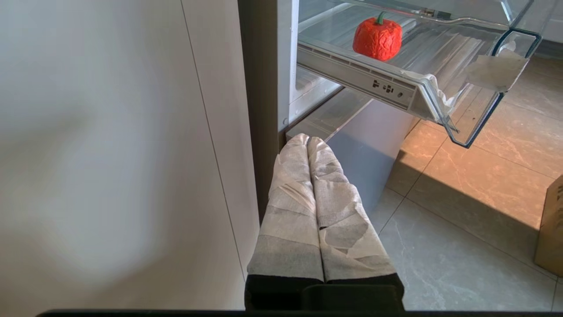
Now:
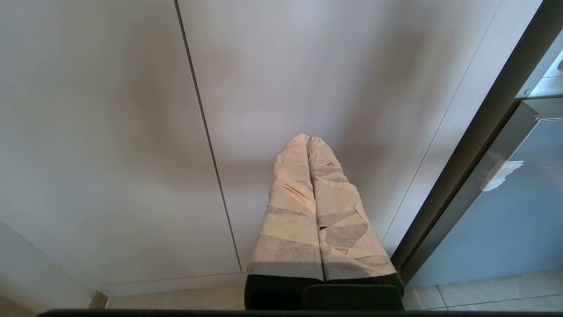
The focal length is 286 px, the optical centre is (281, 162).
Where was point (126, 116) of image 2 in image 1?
out of view
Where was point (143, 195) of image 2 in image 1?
out of view
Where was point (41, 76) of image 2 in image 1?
out of view
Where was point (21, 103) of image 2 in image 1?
out of view
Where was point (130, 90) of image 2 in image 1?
out of view
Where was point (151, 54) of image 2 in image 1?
out of view
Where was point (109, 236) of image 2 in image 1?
out of view
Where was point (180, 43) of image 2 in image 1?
out of view
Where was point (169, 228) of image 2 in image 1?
out of view
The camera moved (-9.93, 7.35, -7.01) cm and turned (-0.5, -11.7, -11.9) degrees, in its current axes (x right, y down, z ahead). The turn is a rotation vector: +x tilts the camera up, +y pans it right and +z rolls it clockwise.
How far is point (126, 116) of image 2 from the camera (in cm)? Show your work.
In image 1: out of view, so can't triangulate
Depth by eye ≈ 46.1 cm
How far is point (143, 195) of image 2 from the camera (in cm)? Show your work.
In image 1: out of view, so can't triangulate
Depth by eye ≈ 60.8 cm
